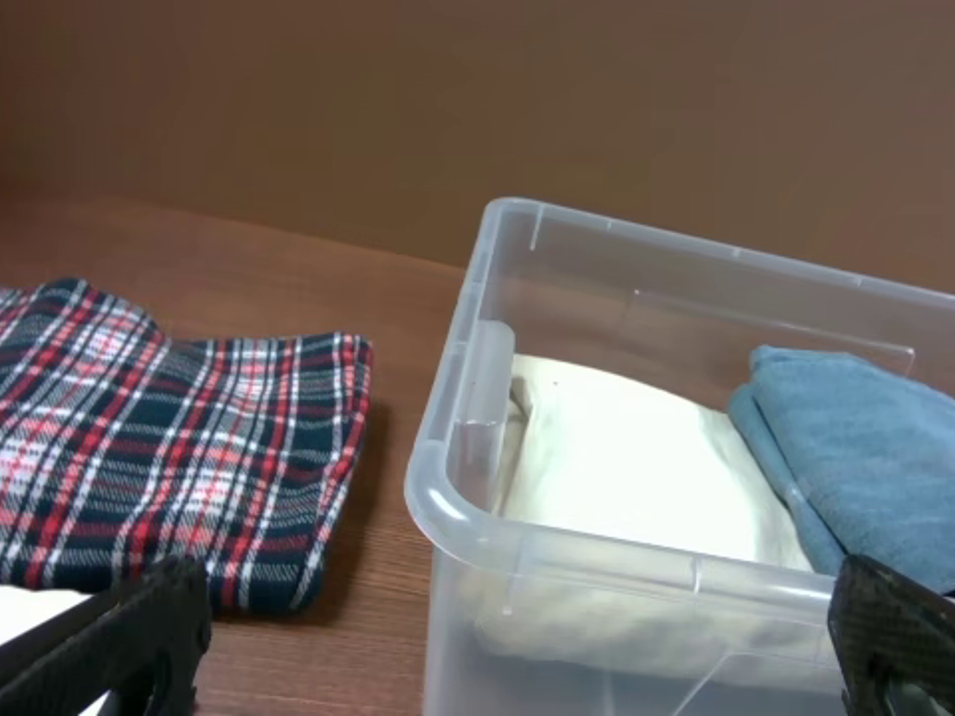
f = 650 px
1. Is the white cloth at (627,460) sitting left or right of the fingertips? Reply in plain English.
From what I can see, right.
2. In order to align with the blue denim garment at (932,498), should the arm translate left or right? Reply in plain English.
Right, as far as I can tell.
3. How far past the fingertips, in the pointing direction, is the blue denim garment at (932,498)? Reply in plain English.
Something like 0.151 m.
4. Along the approach direction, how far must the gripper still advance to reach the white cloth at (627,460)? Reply in plain English.
Close to 0.193 m.
